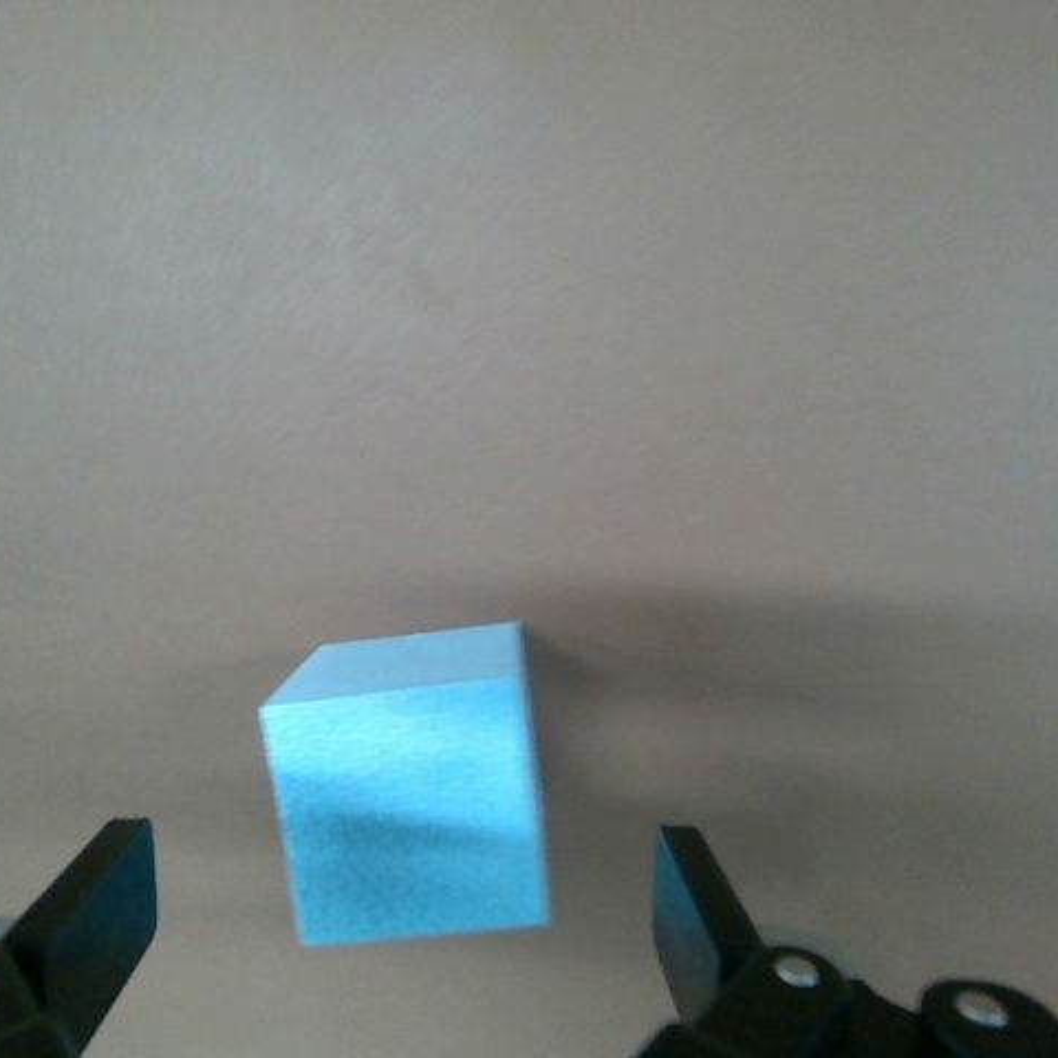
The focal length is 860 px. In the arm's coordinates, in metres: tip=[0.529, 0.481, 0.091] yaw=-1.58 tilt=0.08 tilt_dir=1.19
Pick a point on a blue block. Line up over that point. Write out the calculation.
Blue block: at (402, 759)
Where the gripper would land: (424, 803)
Error right in the image ≈ -0.004 m
Error up in the image ≈ 0.010 m
Image right, in the arm's axes = (cos(yaw), sin(yaw)) = (cos(-1.58), sin(-1.58)) = (-0.009, -1.000)
Image up, in the arm's axes = (-sin(yaw), cos(yaw)) = (1.000, -0.009)
Move = error right × image right + error up × image up = -0.004 × (-0.009, -1.000) + 0.010 × (1.000, -0.009) = (0.010, 0.004) m
Target = tip + move = (0.529, 0.481) + (0.010, 0.004) = (0.539, 0.485) m
Distance to move = √(0.010² + 0.004²) = 0.011 m
Lined up already (within 0.02 m)? 0.011 < 0.02, so yes
